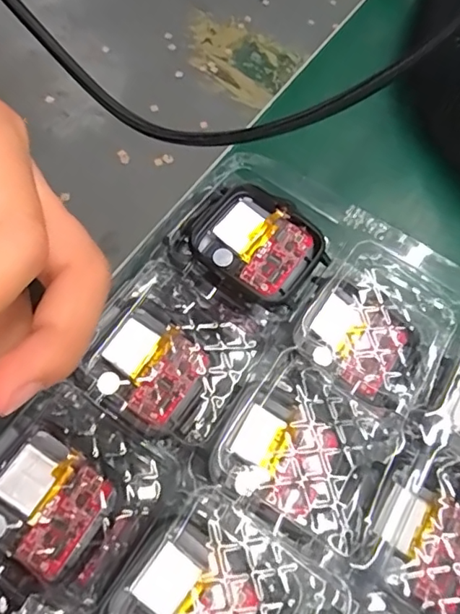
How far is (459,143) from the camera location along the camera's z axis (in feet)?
0.752

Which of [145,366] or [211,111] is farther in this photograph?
[211,111]

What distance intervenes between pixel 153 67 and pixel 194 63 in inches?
3.42

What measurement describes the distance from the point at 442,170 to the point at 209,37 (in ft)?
3.319

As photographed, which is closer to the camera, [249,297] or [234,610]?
[234,610]

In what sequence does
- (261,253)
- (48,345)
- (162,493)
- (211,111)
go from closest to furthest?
1. (48,345)
2. (162,493)
3. (261,253)
4. (211,111)

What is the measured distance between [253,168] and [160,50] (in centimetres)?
99.6

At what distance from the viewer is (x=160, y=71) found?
105.0cm

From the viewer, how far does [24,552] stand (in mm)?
165

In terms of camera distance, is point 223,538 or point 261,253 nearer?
point 223,538

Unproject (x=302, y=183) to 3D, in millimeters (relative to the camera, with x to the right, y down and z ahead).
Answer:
(28, -49, 196)

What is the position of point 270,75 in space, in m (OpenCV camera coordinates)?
(0.088, -0.501, 1.065)

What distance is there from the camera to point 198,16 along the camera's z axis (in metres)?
1.092

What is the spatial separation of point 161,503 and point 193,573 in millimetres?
22

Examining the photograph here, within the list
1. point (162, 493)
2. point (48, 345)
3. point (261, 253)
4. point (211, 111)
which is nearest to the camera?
point (48, 345)

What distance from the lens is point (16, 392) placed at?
0.141 m

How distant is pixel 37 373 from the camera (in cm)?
14.4

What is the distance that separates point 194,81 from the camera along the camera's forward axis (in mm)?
1050

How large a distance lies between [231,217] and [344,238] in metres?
0.043

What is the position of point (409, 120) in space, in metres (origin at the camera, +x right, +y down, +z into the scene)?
(0.088, -0.092, 0.241)

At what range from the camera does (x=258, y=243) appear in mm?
190

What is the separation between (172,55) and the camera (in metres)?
1.049

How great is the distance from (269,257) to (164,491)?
8.4 centimetres
